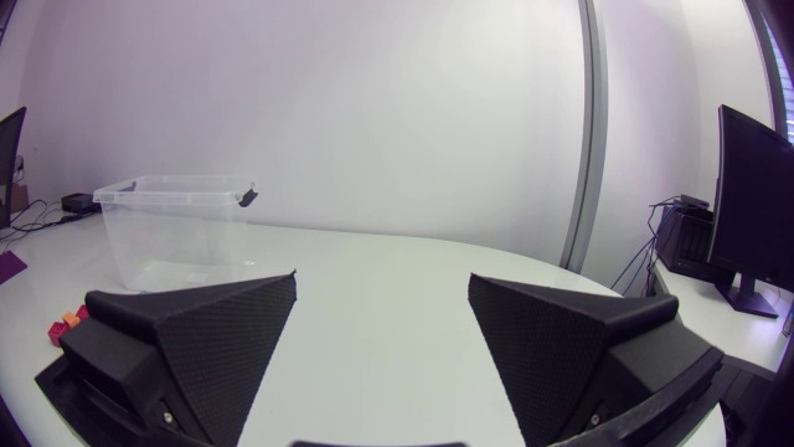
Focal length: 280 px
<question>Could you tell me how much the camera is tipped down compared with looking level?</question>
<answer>around 16°</answer>
